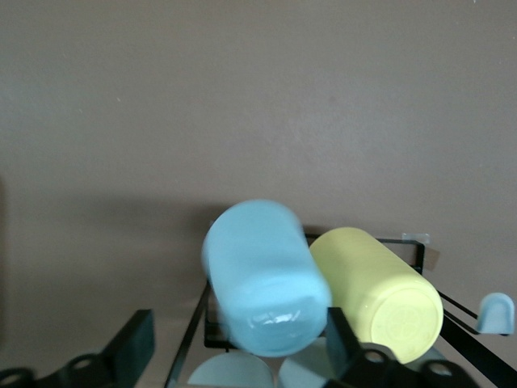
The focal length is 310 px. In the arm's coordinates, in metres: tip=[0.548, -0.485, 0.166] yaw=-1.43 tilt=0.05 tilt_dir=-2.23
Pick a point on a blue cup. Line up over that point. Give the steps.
Blue cup: at (262, 279)
Going straight down, the gripper lands at: (241, 315)
Error right in the picture: about 0.012 m
Error up in the picture: about 0.020 m
Picture right, in the arm's axes = (cos(yaw), sin(yaw)) = (cos(-1.43), sin(-1.43)) = (0.140, -0.990)
Picture up, in the arm's axes = (-sin(yaw), cos(yaw)) = (0.990, 0.140)
Move = error right * picture right + error up * picture up = 0.012 * (0.140, -0.990) + 0.020 * (0.990, 0.140) = (0.021, -0.009) m
Goal = tip + move = (0.548, -0.485) + (0.021, -0.009) = (0.569, -0.494) m
Length of the move = sqrt(0.021^2 + (-0.009)^2) = 0.023 m
Lined up before the move (within 0.02 m)? 0.023 >= 0.02, so no
